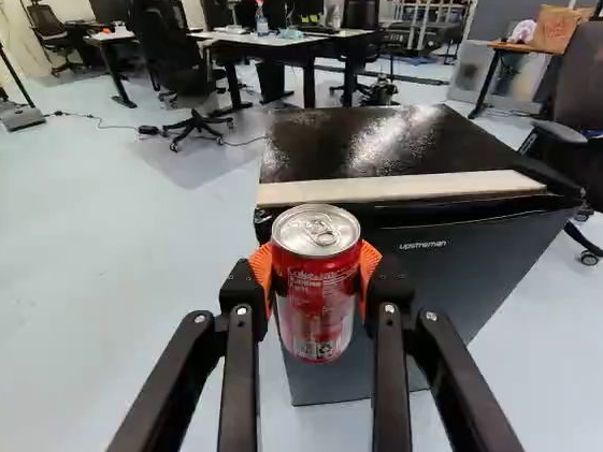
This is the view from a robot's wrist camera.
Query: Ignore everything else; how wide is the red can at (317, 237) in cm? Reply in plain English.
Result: That'd be about 4.6 centimetres.
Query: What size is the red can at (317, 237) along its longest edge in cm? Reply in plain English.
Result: It measures roughly 10.8 centimetres.
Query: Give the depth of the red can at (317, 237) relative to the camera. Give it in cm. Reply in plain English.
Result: Depth: 14.4 centimetres.
